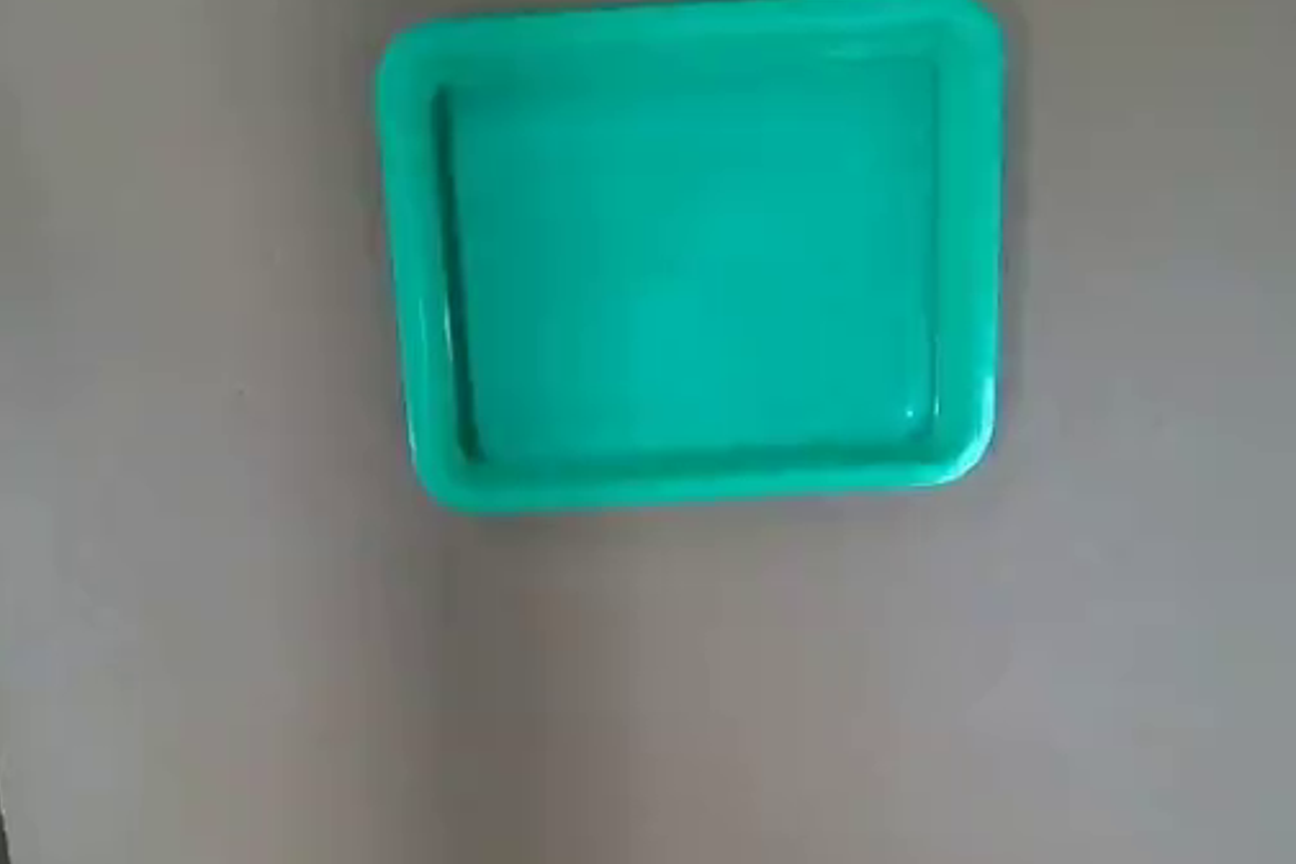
Please work out how wide the green tray at (695, 237) is.
33.8 cm

Depth of the green tray at (695, 237) from the viewer?
56.9 cm

